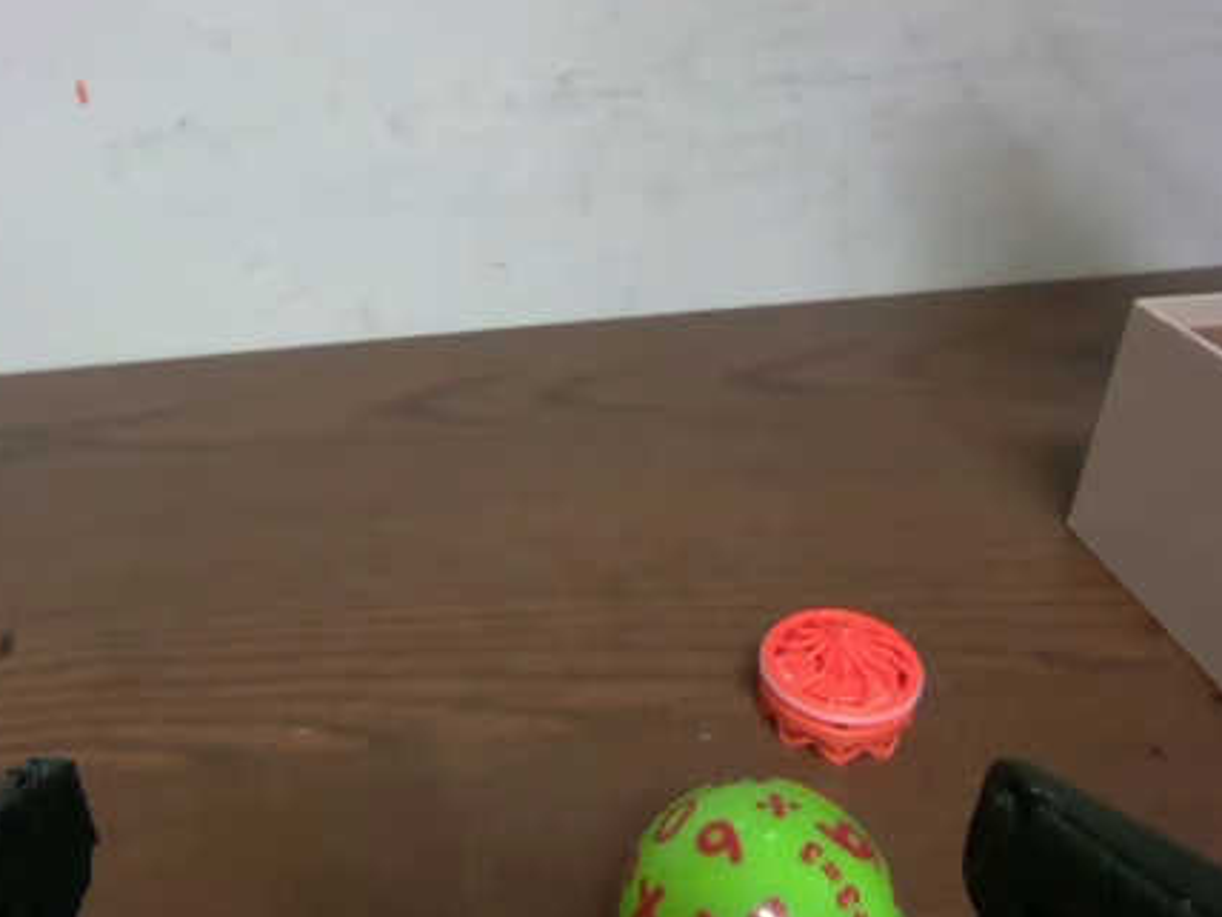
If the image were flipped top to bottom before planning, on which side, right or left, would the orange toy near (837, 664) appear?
right
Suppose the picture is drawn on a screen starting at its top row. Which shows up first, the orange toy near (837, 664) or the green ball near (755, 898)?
the orange toy
